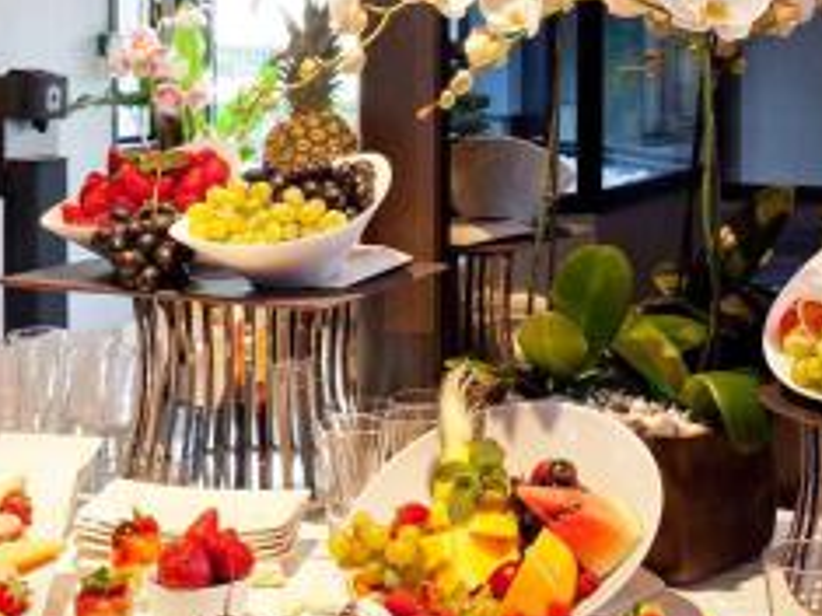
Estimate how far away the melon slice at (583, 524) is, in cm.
170.4
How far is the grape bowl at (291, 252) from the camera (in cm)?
213.7
